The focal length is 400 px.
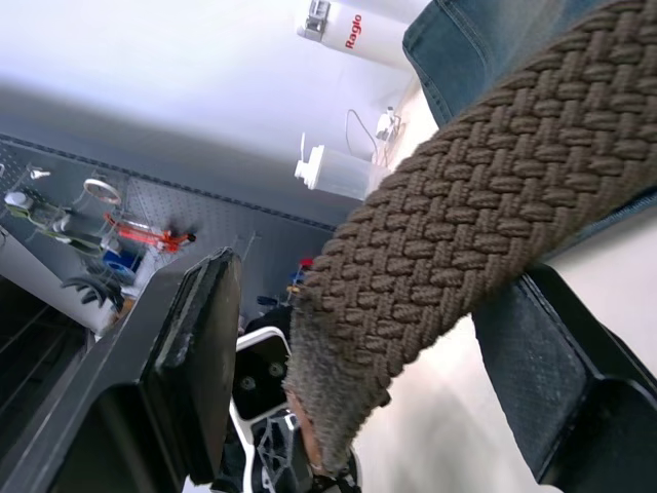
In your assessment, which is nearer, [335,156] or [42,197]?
[335,156]

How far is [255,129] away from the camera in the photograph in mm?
906

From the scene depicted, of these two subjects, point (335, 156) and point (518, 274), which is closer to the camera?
point (518, 274)

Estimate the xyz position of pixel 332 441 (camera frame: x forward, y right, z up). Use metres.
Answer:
(0.086, 0.001, -0.043)

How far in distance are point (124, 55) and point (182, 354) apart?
3.117ft

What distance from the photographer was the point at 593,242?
0.212m

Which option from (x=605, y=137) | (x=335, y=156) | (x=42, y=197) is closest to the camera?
(x=605, y=137)

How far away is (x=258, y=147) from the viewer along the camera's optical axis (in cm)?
93.8

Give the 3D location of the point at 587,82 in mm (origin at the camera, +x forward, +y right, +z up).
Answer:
(66, 44, 26)

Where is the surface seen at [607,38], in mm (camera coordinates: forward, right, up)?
(66, 47, 33)

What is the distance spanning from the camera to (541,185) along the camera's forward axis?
2.69 inches

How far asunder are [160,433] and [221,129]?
36.57 inches

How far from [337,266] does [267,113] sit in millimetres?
850

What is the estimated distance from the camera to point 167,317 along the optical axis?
6.4 cm

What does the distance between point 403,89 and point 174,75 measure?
18.80 inches

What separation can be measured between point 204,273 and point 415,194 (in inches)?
1.63

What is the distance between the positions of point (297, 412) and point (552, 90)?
0.084 meters

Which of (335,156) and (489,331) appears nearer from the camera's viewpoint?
(489,331)

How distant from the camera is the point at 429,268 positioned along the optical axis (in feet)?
0.237

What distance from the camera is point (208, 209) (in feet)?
3.510

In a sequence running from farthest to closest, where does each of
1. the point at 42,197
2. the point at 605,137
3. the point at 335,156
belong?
1. the point at 42,197
2. the point at 335,156
3. the point at 605,137

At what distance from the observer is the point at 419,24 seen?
448 millimetres

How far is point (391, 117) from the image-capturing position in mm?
794
